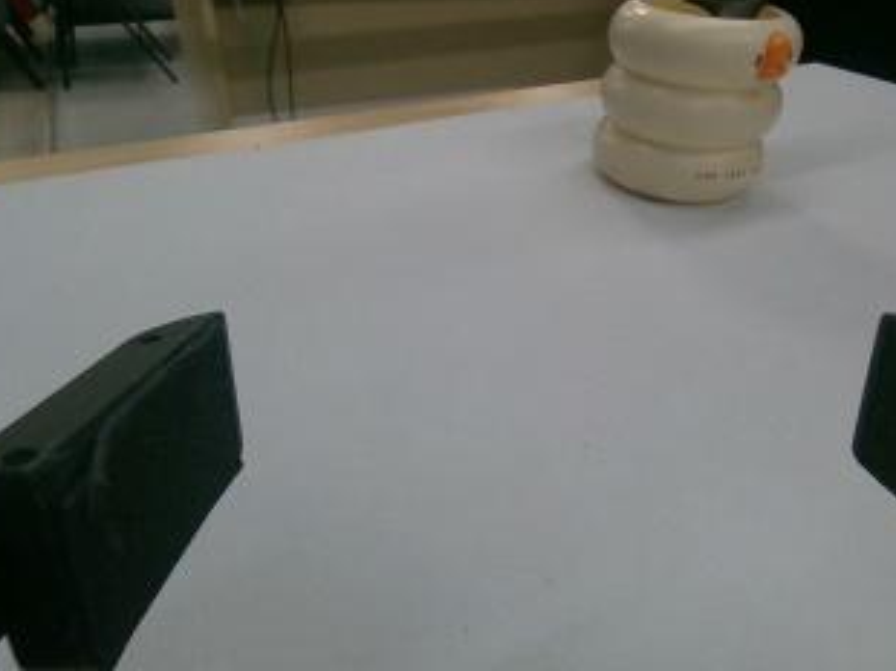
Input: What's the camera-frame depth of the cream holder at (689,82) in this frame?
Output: The z-distance from the camera to the cream holder at (689,82) is 326mm.
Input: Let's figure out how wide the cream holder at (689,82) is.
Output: To fit around the cream holder at (689,82), the fingers should spread 98mm.
